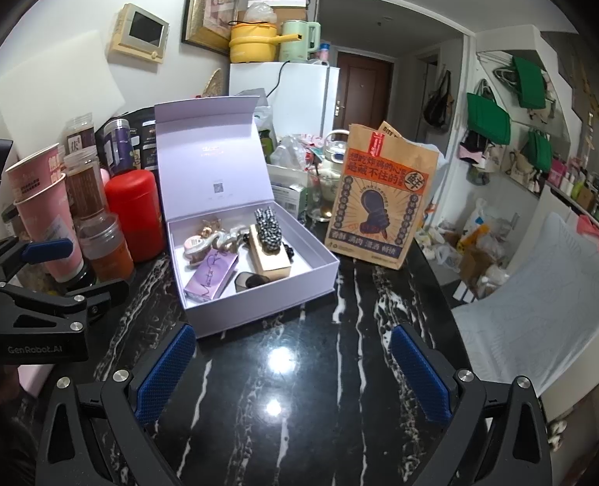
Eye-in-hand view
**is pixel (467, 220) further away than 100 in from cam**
No.

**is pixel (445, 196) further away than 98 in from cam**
No.

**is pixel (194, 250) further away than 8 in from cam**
Yes.

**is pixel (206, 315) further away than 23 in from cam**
No.

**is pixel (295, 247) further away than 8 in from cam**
Yes.

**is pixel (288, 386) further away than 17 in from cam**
No.

